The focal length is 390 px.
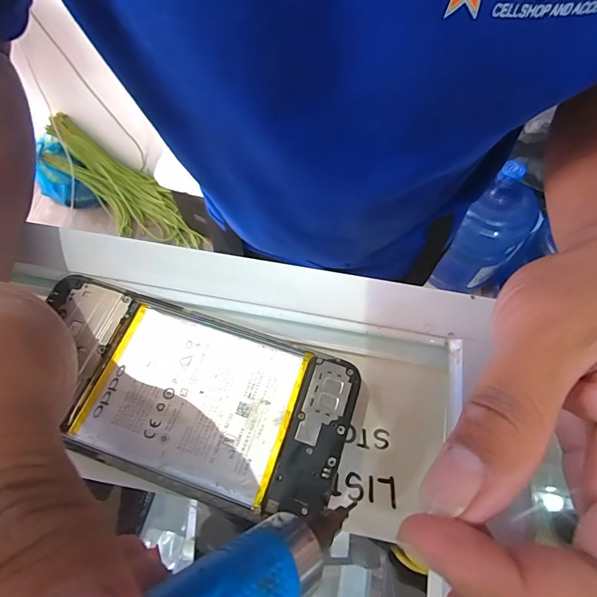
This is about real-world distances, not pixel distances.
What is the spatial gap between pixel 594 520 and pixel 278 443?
102 millimetres

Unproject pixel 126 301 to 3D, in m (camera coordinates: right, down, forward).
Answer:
(-0.082, 0.001, 0.189)

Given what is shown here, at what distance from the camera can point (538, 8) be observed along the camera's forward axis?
0.495ft

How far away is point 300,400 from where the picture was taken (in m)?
0.167

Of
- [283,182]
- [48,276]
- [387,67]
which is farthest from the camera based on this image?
[283,182]

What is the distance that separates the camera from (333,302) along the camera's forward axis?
0.207 m

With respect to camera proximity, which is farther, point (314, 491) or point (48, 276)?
point (48, 276)

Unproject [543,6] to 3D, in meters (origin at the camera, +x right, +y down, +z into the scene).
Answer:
(0.093, -0.111, 0.150)

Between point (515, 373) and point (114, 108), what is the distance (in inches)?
56.33

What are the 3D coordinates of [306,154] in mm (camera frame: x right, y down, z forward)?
(5, -86, 237)

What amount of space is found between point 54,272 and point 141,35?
0.127 meters

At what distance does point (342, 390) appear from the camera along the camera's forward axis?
16.9cm

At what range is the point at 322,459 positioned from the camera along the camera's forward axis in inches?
6.18

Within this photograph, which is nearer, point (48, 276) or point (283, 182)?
point (48, 276)

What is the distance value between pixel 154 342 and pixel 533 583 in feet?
0.504

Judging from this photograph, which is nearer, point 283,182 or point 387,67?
point 387,67

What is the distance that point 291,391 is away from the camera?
0.168 meters

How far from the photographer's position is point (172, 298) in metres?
0.200

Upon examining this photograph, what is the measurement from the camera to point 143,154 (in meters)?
1.456

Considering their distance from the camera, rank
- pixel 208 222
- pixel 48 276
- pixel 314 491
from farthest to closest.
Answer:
1. pixel 208 222
2. pixel 48 276
3. pixel 314 491

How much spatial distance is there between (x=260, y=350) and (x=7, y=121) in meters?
0.191

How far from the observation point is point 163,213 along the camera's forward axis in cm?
148.6

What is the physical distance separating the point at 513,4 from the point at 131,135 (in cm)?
144.8
